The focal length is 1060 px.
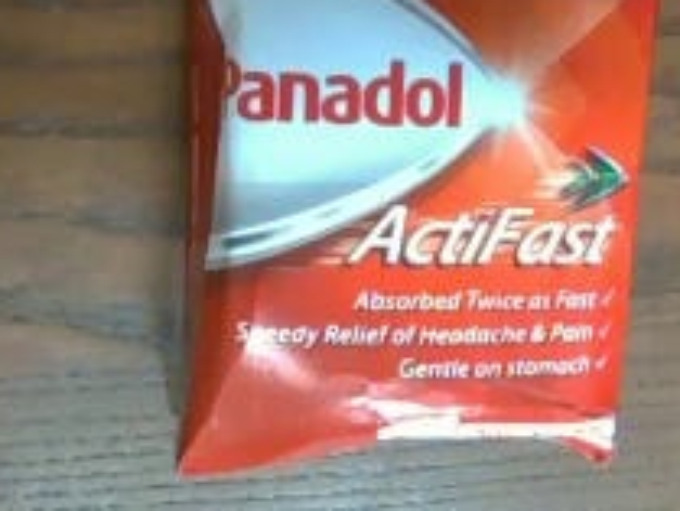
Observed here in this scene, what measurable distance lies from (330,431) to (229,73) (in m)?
0.054

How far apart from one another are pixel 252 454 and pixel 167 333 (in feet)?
0.122

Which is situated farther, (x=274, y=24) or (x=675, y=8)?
(x=675, y=8)

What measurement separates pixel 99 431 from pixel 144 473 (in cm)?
1.1

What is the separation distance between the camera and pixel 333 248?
0.489 feet

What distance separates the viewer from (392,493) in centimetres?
19.7

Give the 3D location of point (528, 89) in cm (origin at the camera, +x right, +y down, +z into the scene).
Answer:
(2.7, -2.4, 15.1)

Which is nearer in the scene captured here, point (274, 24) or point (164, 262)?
point (274, 24)

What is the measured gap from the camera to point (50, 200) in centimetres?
17.9

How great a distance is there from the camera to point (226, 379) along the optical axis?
15.3cm

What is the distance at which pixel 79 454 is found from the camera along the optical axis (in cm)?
18.8

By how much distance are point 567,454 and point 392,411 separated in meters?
0.060

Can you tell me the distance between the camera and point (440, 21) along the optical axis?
147mm

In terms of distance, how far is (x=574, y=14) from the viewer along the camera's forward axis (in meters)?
0.152

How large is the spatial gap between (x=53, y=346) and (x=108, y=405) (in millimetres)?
14

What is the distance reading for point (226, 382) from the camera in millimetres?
153

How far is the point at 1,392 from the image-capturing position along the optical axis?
0.184 meters

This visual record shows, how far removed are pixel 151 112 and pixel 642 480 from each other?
115mm

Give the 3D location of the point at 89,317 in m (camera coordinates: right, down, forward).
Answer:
(-0.044, 0.011, 0.184)

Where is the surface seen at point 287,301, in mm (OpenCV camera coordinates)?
(-7, 6, 150)
